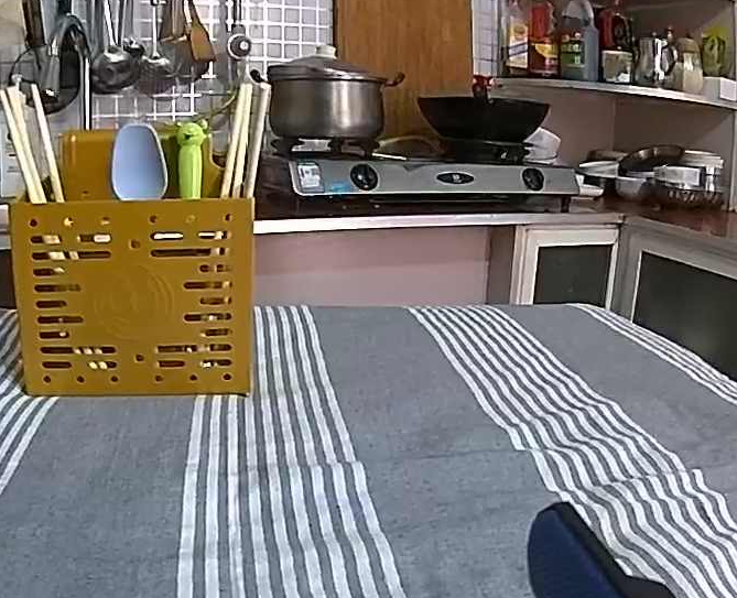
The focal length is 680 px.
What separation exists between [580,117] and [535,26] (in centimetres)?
37.8

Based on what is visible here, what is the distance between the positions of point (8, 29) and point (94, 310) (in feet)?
3.901

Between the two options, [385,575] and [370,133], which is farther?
[370,133]

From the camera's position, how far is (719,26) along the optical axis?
1.716 m

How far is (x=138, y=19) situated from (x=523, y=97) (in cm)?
115.5

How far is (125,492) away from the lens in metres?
0.299

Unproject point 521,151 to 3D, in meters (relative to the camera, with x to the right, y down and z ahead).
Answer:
(0.374, -0.350, 1.581)

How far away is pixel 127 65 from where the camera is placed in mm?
1381

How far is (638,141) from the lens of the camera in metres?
2.118

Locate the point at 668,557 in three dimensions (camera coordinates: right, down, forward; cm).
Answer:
(13.7, 11.1, 26.5)

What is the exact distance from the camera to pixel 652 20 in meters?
1.849

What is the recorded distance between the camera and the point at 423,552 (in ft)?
0.902

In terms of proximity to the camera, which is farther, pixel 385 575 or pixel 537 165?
pixel 537 165

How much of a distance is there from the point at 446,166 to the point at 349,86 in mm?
254

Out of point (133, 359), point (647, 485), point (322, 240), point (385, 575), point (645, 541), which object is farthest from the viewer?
point (322, 240)

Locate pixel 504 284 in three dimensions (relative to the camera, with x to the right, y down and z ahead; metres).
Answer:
(0.292, -0.031, 1.440)

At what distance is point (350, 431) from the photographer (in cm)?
38.3

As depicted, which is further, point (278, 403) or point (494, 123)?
point (494, 123)

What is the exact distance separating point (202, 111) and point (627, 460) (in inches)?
56.71

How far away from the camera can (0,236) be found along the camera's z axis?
94.0 cm

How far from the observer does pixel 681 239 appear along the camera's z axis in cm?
137.5

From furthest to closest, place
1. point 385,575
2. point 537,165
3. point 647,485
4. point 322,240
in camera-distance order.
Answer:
1. point 537,165
2. point 322,240
3. point 647,485
4. point 385,575

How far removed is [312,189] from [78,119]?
0.593 m
